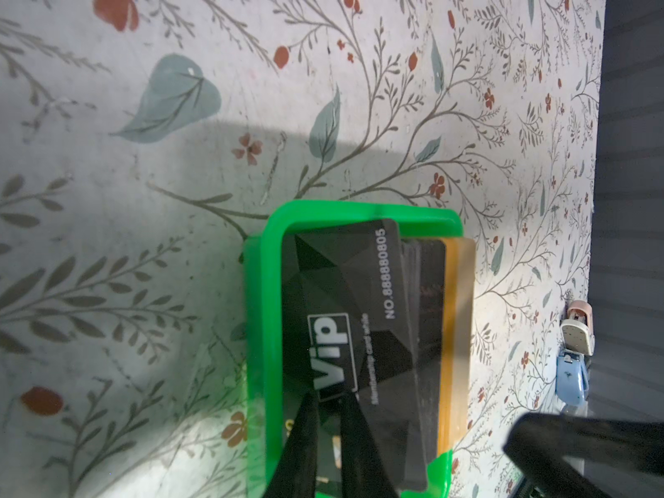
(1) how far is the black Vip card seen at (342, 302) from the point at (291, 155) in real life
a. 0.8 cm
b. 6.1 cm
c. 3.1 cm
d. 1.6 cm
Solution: b
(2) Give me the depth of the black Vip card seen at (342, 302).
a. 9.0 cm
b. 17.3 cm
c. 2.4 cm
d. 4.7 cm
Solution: a
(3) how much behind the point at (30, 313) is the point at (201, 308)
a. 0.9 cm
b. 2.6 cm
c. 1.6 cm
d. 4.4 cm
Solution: b
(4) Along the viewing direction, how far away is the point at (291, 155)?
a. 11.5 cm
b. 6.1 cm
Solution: a
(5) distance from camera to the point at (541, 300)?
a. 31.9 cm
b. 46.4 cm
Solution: a
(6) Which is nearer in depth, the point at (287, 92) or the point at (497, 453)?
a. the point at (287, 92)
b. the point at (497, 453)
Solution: a
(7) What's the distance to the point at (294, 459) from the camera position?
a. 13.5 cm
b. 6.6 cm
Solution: b
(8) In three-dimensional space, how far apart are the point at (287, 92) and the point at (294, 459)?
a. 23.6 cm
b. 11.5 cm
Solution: b
